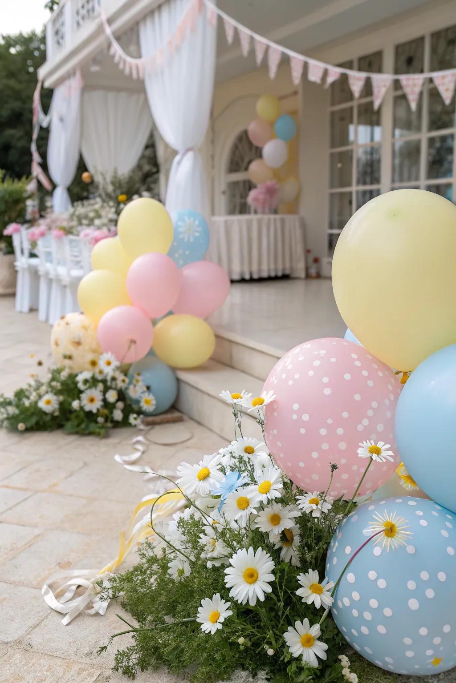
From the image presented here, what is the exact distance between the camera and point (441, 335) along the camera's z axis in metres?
1.43

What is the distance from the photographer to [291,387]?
154 centimetres

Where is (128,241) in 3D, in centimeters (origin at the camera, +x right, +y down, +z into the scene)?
(-58, -58, 362)

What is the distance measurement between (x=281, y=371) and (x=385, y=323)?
30 centimetres

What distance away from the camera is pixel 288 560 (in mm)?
1521

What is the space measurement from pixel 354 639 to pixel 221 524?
0.42 meters

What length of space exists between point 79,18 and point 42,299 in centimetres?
307

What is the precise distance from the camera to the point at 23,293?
24.2 ft

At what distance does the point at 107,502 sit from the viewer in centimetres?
255

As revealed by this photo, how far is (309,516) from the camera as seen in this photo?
5.22 feet

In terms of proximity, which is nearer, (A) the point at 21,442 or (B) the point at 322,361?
(B) the point at 322,361

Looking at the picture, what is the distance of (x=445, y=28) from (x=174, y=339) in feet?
12.7

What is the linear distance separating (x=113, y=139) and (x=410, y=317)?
24.7 feet

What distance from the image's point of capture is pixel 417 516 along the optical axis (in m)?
1.35

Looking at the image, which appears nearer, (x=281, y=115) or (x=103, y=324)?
(x=103, y=324)

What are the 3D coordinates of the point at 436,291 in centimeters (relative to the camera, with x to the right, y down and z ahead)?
(47, -11, 139)

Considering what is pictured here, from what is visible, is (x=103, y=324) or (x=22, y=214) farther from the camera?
(x=22, y=214)

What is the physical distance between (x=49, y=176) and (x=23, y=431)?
36.4 ft

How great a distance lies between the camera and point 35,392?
3.47 meters

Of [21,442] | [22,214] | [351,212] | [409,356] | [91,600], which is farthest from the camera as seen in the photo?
[22,214]

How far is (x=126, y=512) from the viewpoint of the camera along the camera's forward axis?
2.45 m

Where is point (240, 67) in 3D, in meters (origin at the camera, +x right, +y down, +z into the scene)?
(0.15, -3.29, 7.45)

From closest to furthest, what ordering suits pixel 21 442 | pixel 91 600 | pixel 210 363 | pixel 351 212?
1. pixel 91 600
2. pixel 21 442
3. pixel 210 363
4. pixel 351 212
